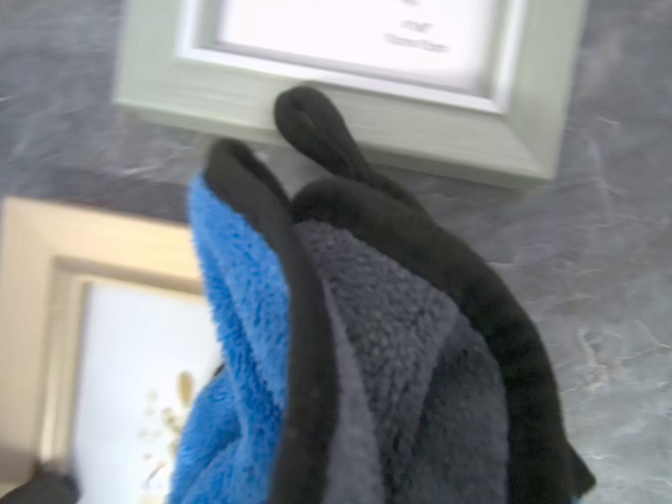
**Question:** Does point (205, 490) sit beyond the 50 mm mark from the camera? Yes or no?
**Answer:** yes

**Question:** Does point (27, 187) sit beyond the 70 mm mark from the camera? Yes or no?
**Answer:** yes

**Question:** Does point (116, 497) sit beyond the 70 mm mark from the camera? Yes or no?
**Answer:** yes

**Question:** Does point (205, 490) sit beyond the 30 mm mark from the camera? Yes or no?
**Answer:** yes

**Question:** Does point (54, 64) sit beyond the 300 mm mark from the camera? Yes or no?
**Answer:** no

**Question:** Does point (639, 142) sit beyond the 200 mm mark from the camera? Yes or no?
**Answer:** no

